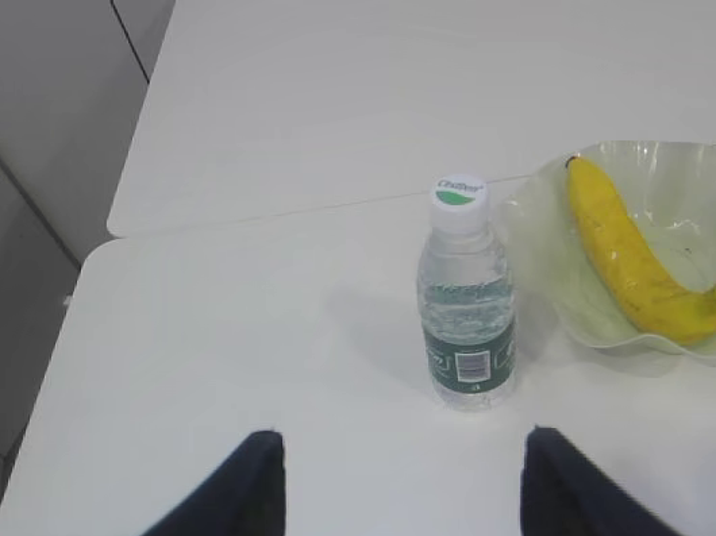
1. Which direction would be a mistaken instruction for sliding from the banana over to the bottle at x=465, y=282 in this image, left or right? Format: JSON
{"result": "right"}
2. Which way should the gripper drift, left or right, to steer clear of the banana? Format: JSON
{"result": "left"}
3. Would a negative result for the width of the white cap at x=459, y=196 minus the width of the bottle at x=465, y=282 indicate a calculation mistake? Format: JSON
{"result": "no"}
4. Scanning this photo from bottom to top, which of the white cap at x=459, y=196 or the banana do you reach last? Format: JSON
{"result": "the white cap"}
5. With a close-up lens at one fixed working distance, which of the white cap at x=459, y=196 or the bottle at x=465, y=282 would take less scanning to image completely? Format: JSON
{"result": "the white cap"}
